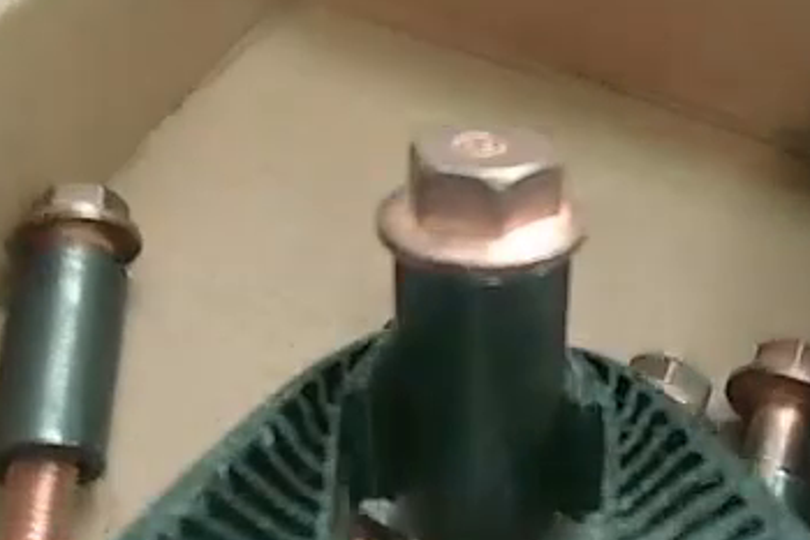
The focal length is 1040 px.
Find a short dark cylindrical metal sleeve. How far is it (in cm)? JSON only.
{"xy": [65, 314], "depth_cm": 16.6}
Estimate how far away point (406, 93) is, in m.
0.225
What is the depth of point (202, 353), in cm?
18.2
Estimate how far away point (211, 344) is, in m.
0.183
